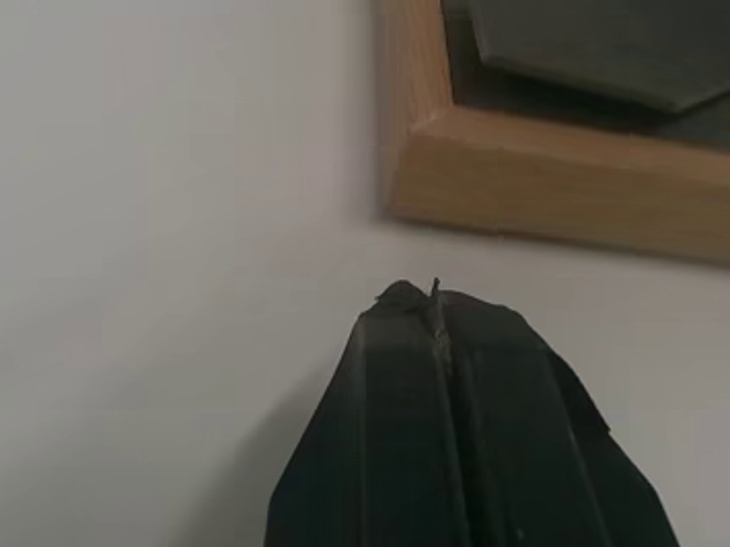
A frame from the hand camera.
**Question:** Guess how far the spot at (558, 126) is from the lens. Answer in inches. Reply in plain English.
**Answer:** Roughly 5.2 in.

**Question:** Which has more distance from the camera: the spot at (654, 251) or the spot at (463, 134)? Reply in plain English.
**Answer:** Probably the spot at (654, 251).

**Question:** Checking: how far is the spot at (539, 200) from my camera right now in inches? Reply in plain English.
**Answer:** About 5.5 in from the camera.

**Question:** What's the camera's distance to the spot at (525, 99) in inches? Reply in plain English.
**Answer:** Somewhere near 5.3 in.

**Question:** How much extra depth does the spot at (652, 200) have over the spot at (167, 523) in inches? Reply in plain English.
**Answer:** I'd say 1.4 in.

